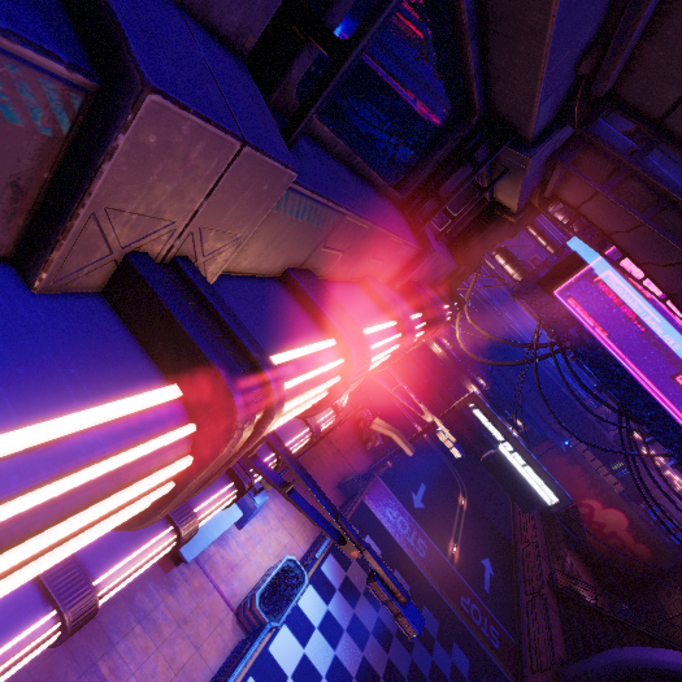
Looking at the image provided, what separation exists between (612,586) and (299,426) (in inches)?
1517

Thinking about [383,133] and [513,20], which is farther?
[383,133]

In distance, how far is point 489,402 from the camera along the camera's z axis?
38503 mm

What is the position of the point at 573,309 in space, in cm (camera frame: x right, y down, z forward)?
(823, -106, 1514)

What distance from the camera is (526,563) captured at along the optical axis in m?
27.3

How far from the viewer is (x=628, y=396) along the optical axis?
49.3 ft

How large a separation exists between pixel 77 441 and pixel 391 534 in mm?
20104

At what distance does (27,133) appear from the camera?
1083 mm

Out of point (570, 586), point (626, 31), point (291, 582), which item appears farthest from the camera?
point (570, 586)

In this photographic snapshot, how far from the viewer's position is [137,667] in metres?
8.48

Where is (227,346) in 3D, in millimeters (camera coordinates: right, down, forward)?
(-442, 24, 1601)

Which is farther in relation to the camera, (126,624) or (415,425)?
(415,425)

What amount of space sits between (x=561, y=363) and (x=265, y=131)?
39.0 metres

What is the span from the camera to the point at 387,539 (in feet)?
60.5

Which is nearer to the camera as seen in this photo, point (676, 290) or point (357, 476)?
point (676, 290)

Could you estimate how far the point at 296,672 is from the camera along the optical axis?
11.1 metres

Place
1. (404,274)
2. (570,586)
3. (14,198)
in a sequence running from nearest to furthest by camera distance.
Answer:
(14,198)
(404,274)
(570,586)

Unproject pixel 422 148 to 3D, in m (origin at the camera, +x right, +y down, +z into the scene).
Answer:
(0.93, -2.21, 4.95)

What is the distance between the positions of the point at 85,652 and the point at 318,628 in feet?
23.0

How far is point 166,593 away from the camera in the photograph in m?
9.97

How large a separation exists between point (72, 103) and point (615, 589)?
46024 millimetres

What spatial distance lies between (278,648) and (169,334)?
1314 cm

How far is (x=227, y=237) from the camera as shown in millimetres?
1872
